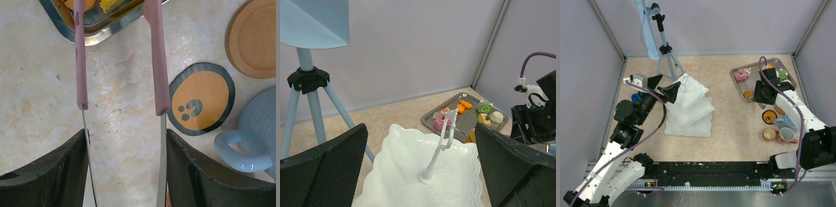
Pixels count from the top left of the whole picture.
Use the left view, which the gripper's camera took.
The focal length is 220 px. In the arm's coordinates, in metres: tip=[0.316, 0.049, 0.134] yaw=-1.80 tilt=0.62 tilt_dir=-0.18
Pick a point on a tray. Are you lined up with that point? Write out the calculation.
Tray: pixel (121, 25)
Spot straight below the gripper: (132, 95)
Offset right in the picture: about -0.011 m
Offset up in the picture: about 0.079 m
Picture right, in the arm's axes = (cos(yaw), sin(yaw)) = (cos(-1.80), sin(-1.80)) = (-0.227, -0.974)
Picture up, in the arm's axes = (-sin(yaw), cos(yaw)) = (0.974, -0.227)
Move = offset right * picture right + offset up * picture up = -0.011 * (-0.227, -0.974) + 0.079 * (0.974, -0.227) = (0.079, -0.007) m
New position = tip + move = (0.316, 0.049) + (0.079, -0.007) = (0.395, 0.042) m
Length of the move = sqrt(0.079^2 + (-0.007)^2) = 0.079 m
Lined up (within 0.02 m)? 0.079 >= 0.02, so no
